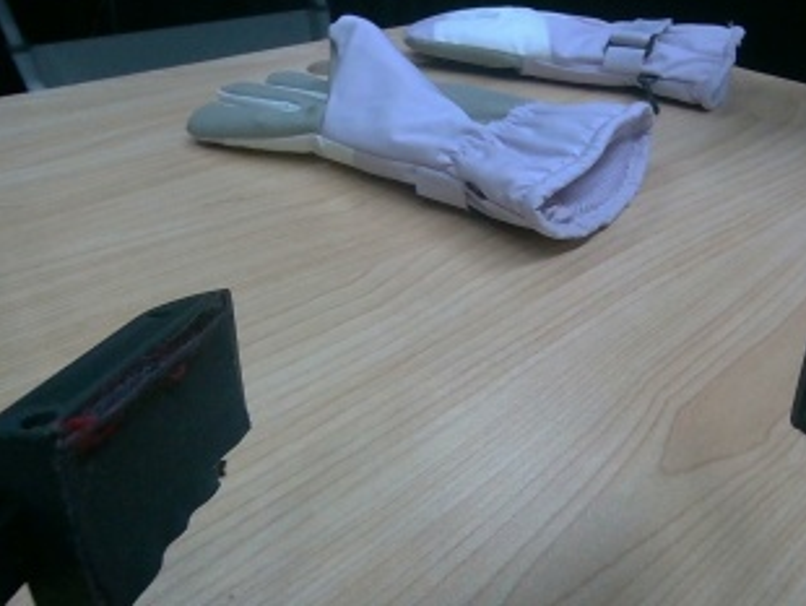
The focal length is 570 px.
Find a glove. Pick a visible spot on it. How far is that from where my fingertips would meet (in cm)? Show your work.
Where the fingertips would meet: pixel (513, 331), depth ≈ 11.4 cm
Glove: pixel (669, 58), depth ≈ 36.7 cm
Ahead = object depth − fingertip depth = 36.7 − 11.4 = 25.3 cm
Right of the fingertips ≈ 12.3 cm
Down from the fingertips ≈ -16.1 cm
Straight-line distance = √(ahead² + right² + down²) = √(25.3² + 12.3² + (-16.1)²) = 32.4 cm
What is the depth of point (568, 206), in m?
0.23
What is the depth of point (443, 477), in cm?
15.0
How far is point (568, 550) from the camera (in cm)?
13.4
